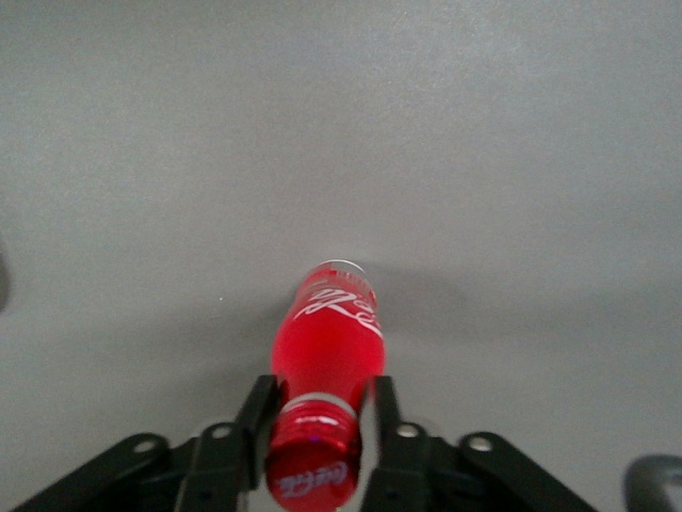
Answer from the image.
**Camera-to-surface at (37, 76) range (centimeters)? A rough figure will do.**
26 centimetres

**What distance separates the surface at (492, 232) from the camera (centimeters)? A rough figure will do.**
28 centimetres

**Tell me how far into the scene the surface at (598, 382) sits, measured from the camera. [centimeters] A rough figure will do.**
30 centimetres

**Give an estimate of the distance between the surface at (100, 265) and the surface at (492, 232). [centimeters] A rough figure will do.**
27 centimetres

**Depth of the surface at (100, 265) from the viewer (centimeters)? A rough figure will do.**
29 centimetres

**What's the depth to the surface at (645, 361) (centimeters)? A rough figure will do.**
30 centimetres

